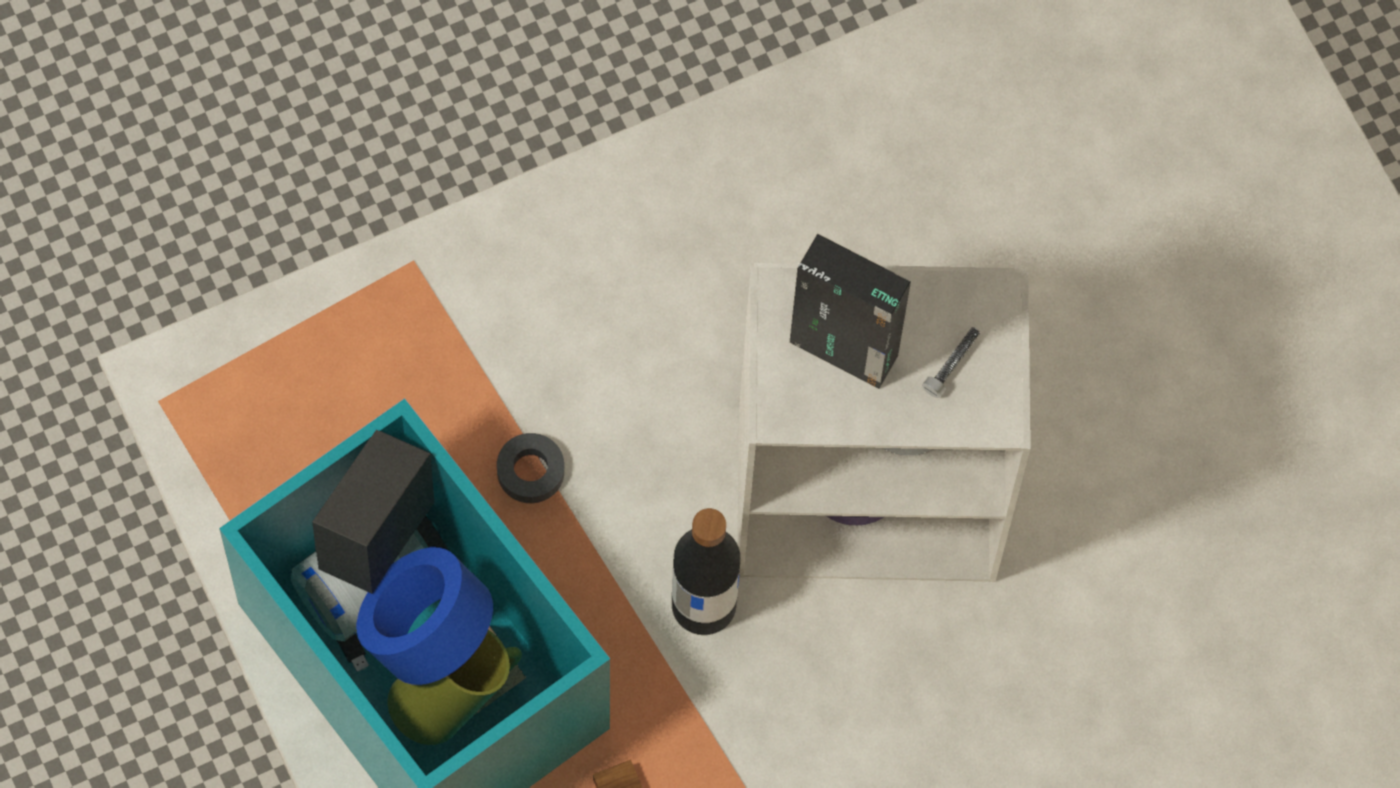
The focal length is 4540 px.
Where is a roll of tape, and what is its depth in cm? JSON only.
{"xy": [444, 628], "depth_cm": 389.9}
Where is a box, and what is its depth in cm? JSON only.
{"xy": [848, 311], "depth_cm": 372.7}
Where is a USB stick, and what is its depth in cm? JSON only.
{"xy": [354, 652], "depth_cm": 412.8}
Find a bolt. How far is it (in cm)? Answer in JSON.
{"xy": [951, 363], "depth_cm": 384.4}
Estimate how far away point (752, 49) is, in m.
5.04
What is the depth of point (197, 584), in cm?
481.1
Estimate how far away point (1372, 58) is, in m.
5.05
